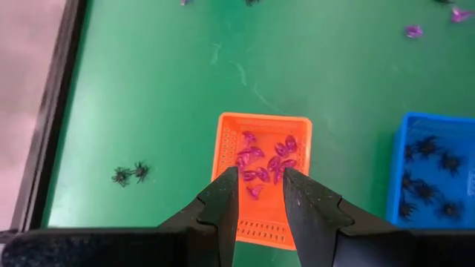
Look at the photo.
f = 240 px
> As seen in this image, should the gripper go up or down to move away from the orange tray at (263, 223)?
up
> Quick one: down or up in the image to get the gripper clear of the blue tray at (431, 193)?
up
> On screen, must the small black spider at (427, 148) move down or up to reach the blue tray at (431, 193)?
down
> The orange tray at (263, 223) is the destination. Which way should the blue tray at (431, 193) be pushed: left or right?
left
